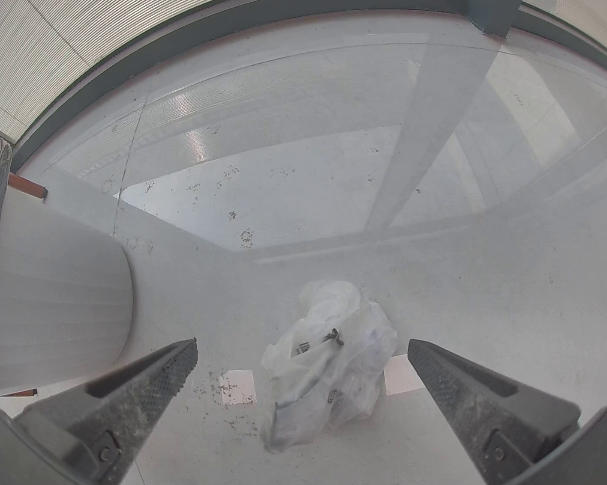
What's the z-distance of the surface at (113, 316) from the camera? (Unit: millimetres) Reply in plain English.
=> The depth is 174mm.
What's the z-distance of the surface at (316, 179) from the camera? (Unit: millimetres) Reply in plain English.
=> The depth is 210mm.
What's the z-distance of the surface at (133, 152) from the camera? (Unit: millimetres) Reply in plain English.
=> The depth is 267mm.
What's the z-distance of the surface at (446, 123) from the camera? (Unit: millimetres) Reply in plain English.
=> The depth is 205mm.
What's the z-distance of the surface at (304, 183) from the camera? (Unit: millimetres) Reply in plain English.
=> The depth is 211mm.
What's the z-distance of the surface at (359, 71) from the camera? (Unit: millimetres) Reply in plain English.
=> The depth is 240mm.
